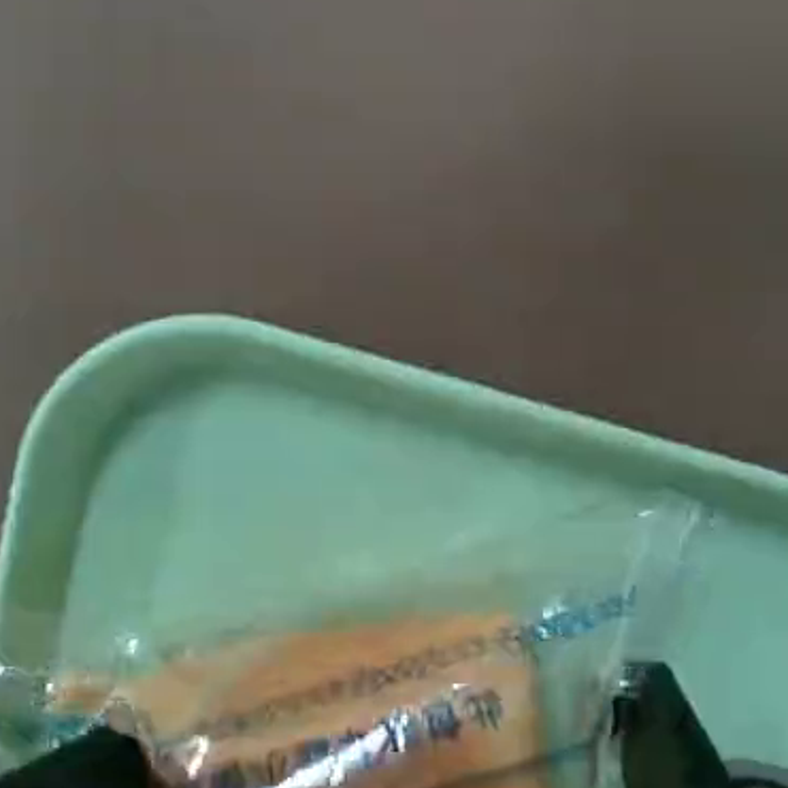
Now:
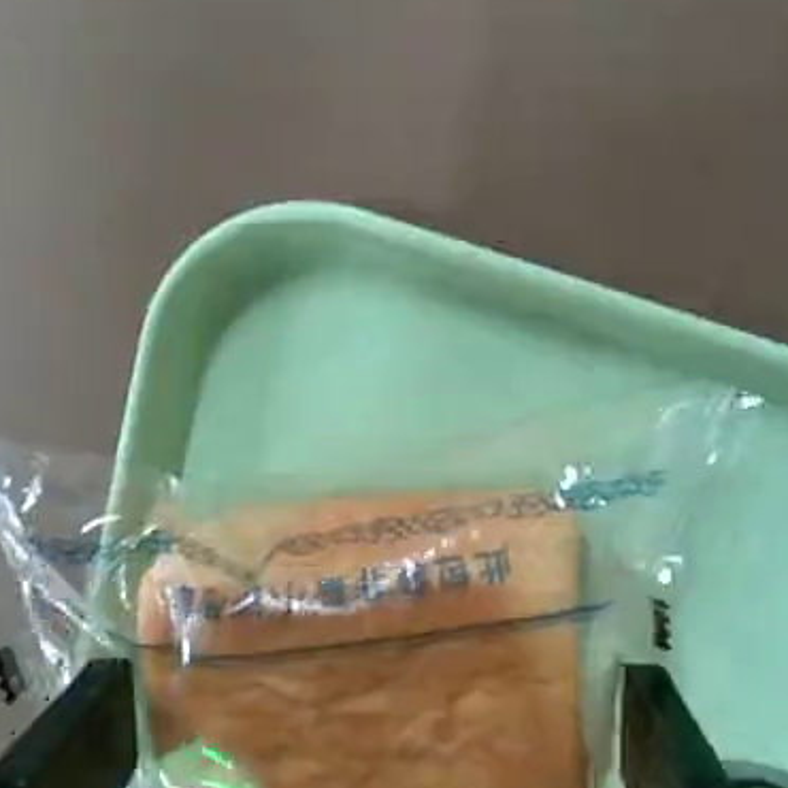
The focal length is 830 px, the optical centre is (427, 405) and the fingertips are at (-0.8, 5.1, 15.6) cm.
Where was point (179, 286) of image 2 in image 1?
[63, 405]
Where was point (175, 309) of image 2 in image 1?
[57, 431]
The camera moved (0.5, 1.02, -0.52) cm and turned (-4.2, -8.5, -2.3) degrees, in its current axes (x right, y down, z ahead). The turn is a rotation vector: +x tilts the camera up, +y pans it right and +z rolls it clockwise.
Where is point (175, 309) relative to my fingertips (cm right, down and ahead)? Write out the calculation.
Match in image 1: (57, 431)
Lens distortion: small
Corrected for the turn = (57, 431) rotated by (4.2, 8.5, 2.3) degrees = (197, 359)
Parallax in y = 359 − 309 = 50 px
Pixels from centre = 359 − 405 = -46 px
Depth = (focal length × move down − pixels from centre × move ahead) / parallax = (830 × 1.02 − (-46) × (-0.52)) / 50 = (846.6 − 23.92) / 50 = 822.68 / 50 = 16.5 cm
Right of the camera = (x − centre x) × depth / focal length = (175 − 427) × 16.5 / 830 = -5.0 cm
Down from the camera = (y − centre y) × depth / focal length = (309 − 405) × 16.5 / 830 = -1.9 cm
From the fingertips = (right, down, depth) − fingertips = (-5.0, -1.9, 16.5) − (-0.8, 5.1, 15.6) = (-4.2, -7.0, 0.9) cm
Would closing now pinch that exact spot? no
